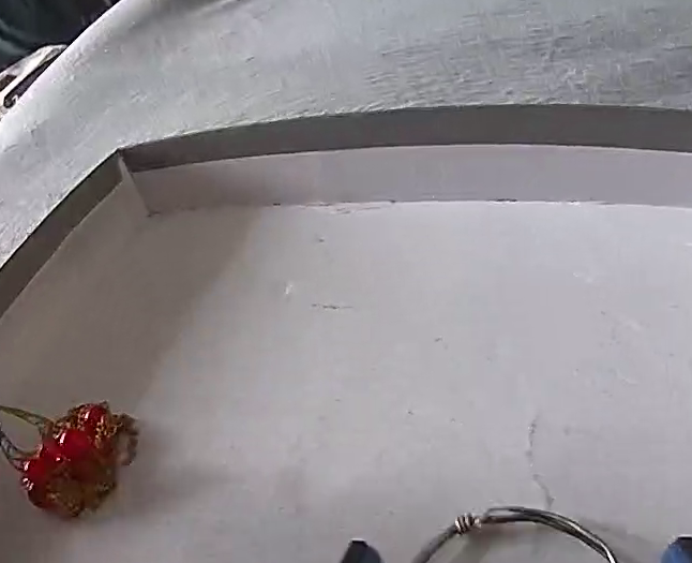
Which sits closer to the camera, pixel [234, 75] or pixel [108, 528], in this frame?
pixel [108, 528]
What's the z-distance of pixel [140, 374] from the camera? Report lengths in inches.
8.5 inches
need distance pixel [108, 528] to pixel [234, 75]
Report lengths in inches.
12.4 inches
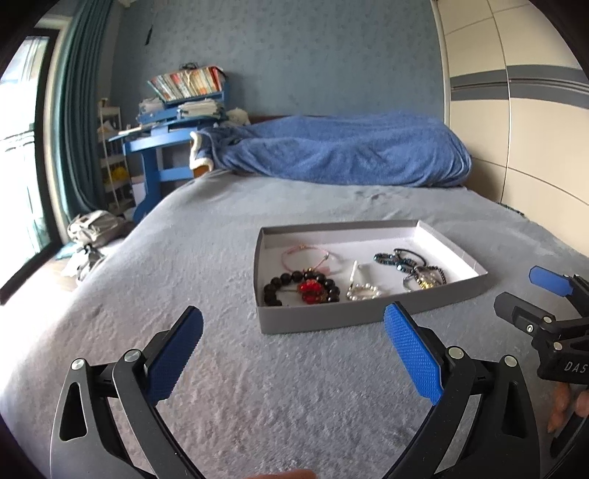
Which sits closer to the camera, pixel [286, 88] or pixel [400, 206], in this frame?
pixel [400, 206]
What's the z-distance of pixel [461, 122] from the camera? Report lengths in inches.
53.2 inches
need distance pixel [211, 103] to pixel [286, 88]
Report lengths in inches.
28.4 inches
